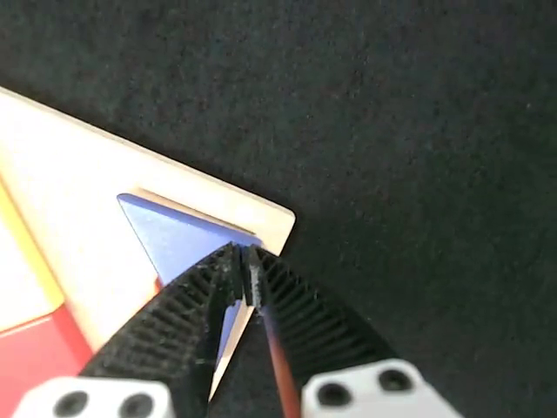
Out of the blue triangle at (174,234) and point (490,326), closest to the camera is the blue triangle at (174,234).
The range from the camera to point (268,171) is 131 mm.
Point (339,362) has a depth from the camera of 84 mm.
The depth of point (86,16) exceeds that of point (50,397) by 45 mm.
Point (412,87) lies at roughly 126 mm from the camera.
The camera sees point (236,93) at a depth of 124 mm.
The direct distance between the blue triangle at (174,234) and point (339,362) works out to 68 mm.
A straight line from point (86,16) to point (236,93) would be 49 mm long.
